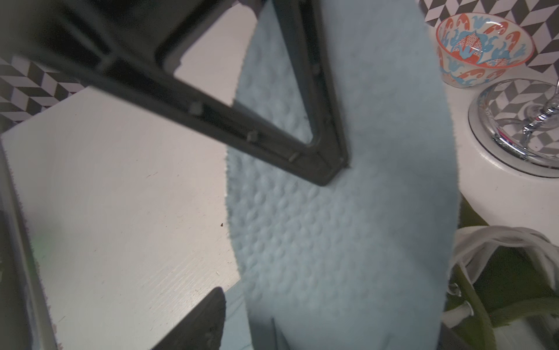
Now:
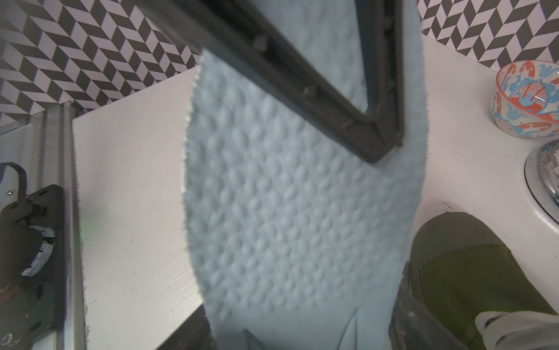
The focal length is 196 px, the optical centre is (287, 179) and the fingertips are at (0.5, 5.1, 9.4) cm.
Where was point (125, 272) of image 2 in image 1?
[91, 282]
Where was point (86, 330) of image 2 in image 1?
[58, 348]
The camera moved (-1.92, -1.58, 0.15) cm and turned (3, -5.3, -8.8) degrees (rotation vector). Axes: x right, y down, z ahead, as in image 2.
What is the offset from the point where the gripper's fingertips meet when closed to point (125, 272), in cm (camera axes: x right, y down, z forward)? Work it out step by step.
In image 1: (91, 282)
Lens distortion: small, but non-square pixels can throw off triangulation
Estimated depth ~ 23.3 cm
Right of the camera ~ -19.4 cm
Down from the camera ~ 10.3 cm
Offset = (right, down, depth) - fingertips = (-19.4, 10.3, 23.3) - (0.5, 5.1, 9.4) = (-19.9, 5.2, 13.9) cm
Would the fingertips close on that exact spot? no
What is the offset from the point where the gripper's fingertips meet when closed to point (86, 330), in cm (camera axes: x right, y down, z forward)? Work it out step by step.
In image 1: (58, 348)
Lens distortion: small, but non-square pixels can throw off triangulation
Estimated depth ~ 20.8 cm
Right of the camera ~ -21.5 cm
Down from the camera ~ 14.9 cm
Offset = (right, down, depth) - fingertips = (-21.5, 14.9, 20.8) - (0.5, 5.1, 9.4) = (-22.0, 9.8, 11.4) cm
Would the fingertips close on that exact spot? no
